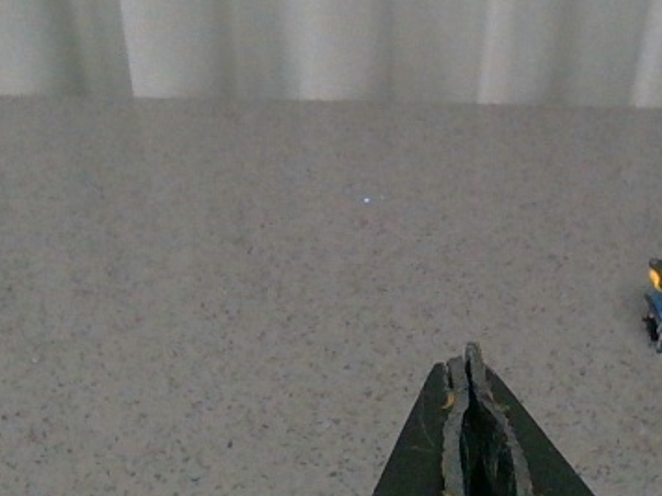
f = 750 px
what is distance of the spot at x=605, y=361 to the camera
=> Somewhere near 14.4 in.
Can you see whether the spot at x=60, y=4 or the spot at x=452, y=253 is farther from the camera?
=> The farther one is the spot at x=60, y=4.
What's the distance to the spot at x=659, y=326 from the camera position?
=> Depth: 14.3 in.
